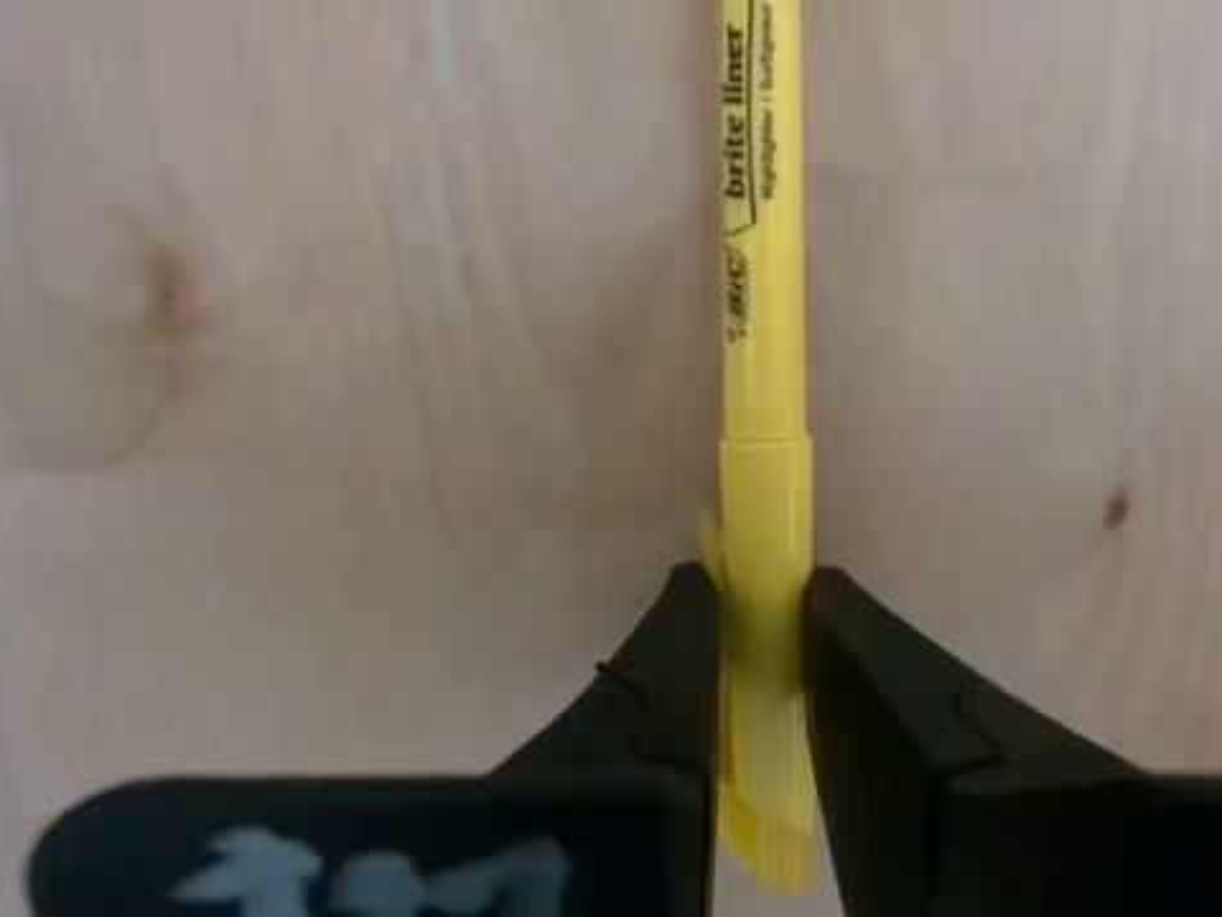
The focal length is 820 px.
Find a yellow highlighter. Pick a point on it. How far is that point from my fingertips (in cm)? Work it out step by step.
Where the fingertips would meet: at (758, 601), depth ≈ 10.9 cm
Yellow highlighter: at (754, 332), depth ≈ 10.1 cm
Ahead = object depth - fingertip depth = 10.1 - 10.9 = -0.8 cm
Right of the fingertips ≈ -0.1 cm
Down from the fingertips ≈ -3.4 cm
Straight-line distance = √(ahead² + right² + down²) = √((-0.8)² + (-0.1)² + (-3.4)²) = 3.5 cm
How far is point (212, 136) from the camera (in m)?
0.098
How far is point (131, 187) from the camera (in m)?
0.098
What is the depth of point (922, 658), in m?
0.077
